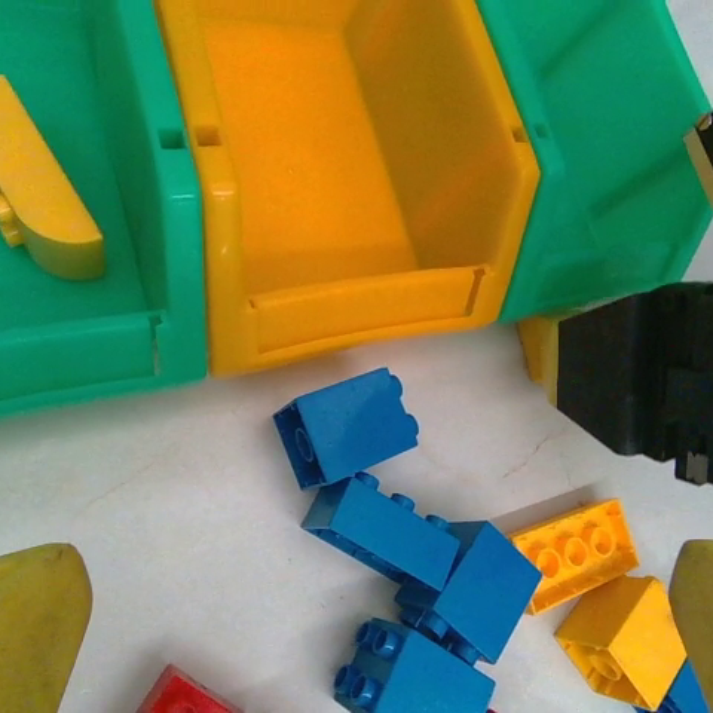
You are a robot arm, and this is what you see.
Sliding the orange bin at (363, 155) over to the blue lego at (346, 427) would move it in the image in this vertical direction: down.
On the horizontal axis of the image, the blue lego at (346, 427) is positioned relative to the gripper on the left.
